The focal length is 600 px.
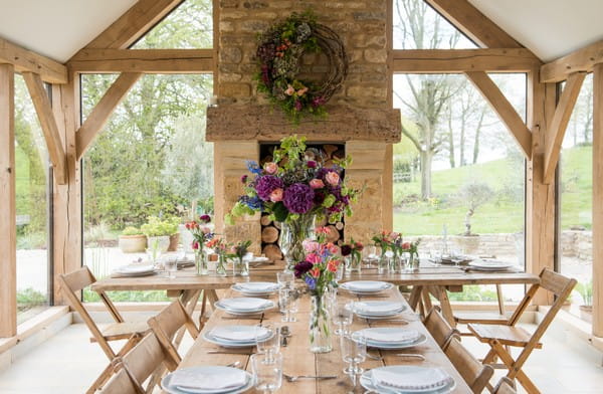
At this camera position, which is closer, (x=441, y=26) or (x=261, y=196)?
(x=261, y=196)

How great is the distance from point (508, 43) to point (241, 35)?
256cm

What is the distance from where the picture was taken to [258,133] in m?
5.07

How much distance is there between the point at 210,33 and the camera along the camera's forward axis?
589cm

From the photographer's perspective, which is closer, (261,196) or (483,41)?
(261,196)

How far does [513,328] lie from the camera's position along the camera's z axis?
3.81m

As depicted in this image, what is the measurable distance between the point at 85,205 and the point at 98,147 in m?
0.59

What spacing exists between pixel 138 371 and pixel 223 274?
1.67 m

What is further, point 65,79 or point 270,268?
point 65,79

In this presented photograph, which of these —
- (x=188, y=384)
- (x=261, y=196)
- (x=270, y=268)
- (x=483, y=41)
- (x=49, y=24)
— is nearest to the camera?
(x=188, y=384)

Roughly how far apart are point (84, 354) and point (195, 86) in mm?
2692

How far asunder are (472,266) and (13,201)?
135 inches

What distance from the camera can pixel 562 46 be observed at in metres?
5.16

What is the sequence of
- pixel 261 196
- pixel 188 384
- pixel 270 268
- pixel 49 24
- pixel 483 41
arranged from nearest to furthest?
1. pixel 188 384
2. pixel 261 196
3. pixel 270 268
4. pixel 49 24
5. pixel 483 41

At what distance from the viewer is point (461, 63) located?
5.74 metres

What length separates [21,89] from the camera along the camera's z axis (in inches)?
201

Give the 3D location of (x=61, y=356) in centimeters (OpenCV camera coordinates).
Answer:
(-189, 125, 475)

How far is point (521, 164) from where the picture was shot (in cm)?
592

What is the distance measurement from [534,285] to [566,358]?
1.34 metres

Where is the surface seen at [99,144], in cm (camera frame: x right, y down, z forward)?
(-199, -52, 597)

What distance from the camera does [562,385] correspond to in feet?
13.3

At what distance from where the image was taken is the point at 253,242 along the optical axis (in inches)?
201

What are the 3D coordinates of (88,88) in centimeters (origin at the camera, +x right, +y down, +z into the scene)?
(-209, -106, 594)
